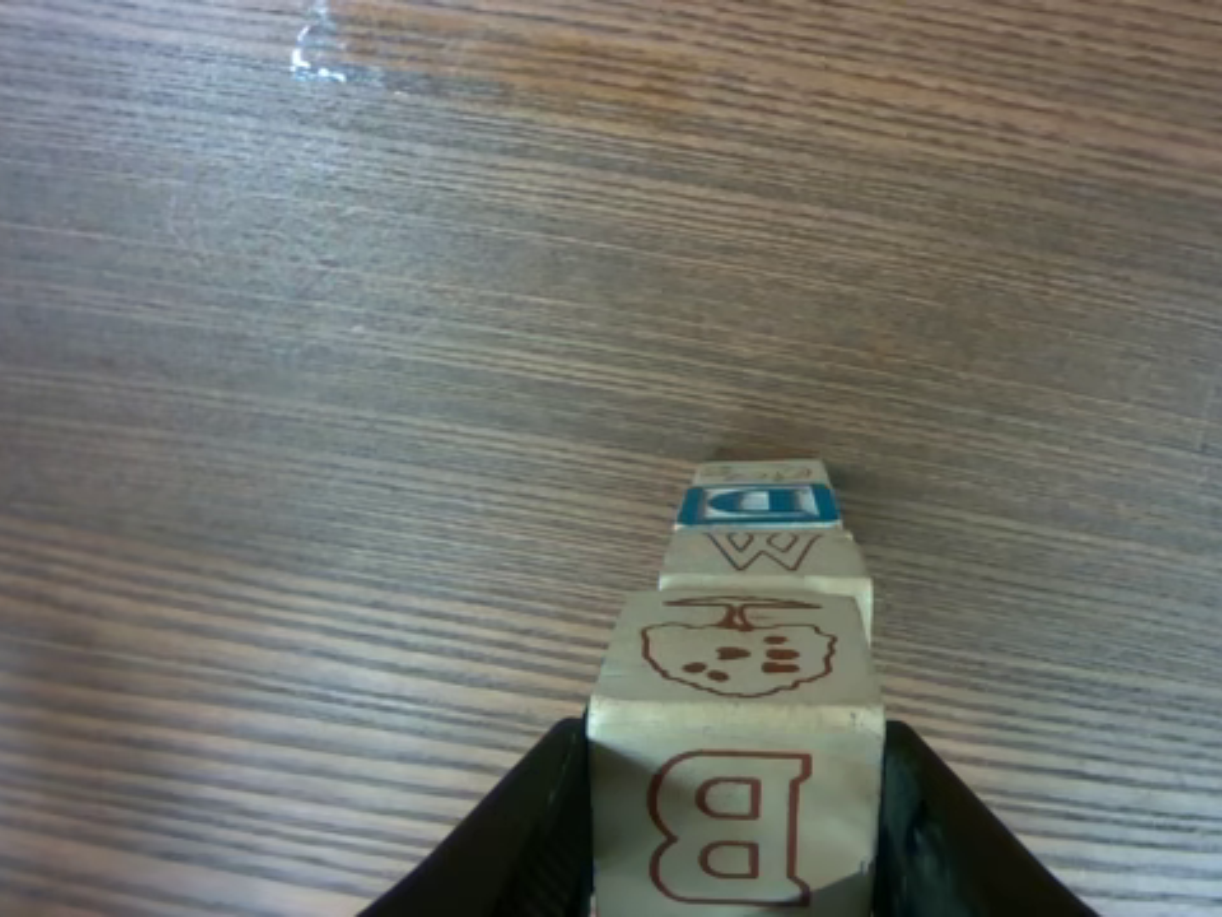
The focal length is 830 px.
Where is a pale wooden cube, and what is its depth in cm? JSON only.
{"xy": [734, 724], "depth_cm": 8.5}
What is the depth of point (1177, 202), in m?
0.189
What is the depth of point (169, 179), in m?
0.194
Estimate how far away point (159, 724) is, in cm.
22.4
